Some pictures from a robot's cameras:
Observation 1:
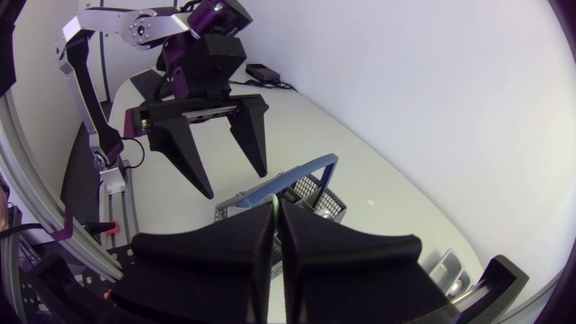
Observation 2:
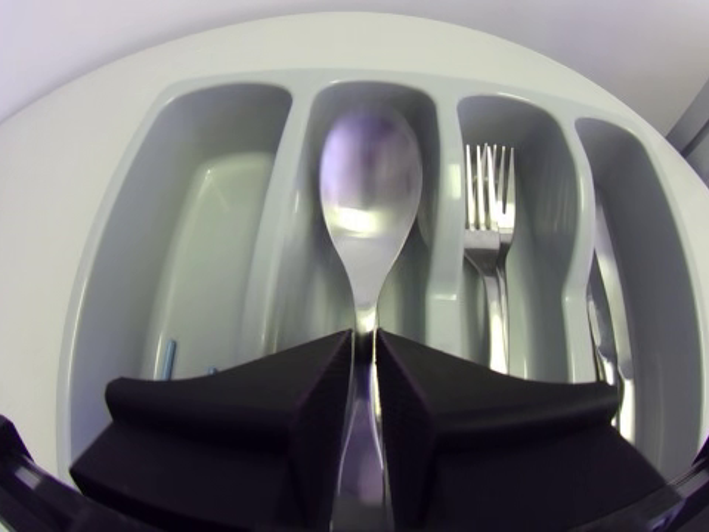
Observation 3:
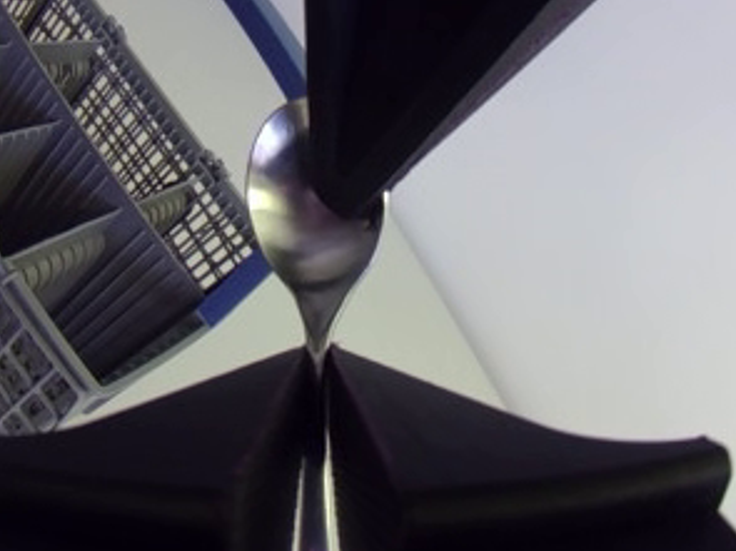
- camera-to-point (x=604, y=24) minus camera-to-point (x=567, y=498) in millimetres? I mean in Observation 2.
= 247
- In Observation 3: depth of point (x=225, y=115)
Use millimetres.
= 577
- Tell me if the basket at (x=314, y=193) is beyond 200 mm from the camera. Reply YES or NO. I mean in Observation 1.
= YES
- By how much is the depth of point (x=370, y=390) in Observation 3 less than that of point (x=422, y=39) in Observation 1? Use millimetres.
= 444
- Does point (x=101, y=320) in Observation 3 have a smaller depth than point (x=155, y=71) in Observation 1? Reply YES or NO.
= YES
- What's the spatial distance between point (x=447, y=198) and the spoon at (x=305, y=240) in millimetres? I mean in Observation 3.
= 689
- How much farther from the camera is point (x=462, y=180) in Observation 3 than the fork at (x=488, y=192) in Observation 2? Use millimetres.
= 602
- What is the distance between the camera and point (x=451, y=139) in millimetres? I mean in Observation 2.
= 127
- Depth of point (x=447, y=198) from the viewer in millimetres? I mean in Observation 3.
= 778
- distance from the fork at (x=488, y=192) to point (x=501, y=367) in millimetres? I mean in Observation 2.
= 90
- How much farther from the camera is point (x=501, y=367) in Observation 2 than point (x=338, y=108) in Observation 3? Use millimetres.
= 48
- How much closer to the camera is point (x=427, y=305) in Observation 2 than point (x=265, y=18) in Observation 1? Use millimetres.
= 1088
